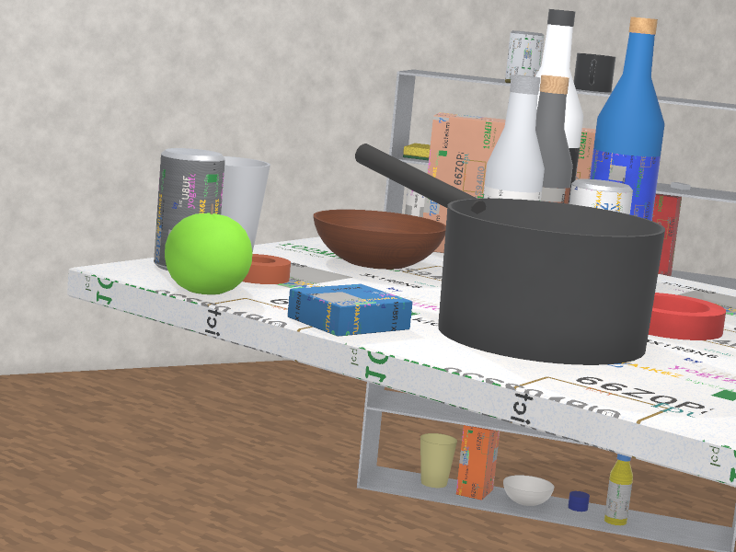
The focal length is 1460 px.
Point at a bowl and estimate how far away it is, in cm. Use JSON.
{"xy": [377, 243], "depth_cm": 158.4}
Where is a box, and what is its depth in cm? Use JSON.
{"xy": [350, 309], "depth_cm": 129.6}
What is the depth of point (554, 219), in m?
1.443
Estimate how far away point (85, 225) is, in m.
4.007
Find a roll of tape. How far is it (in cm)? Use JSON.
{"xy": [268, 270], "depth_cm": 148.5}
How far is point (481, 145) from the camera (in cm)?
173.9
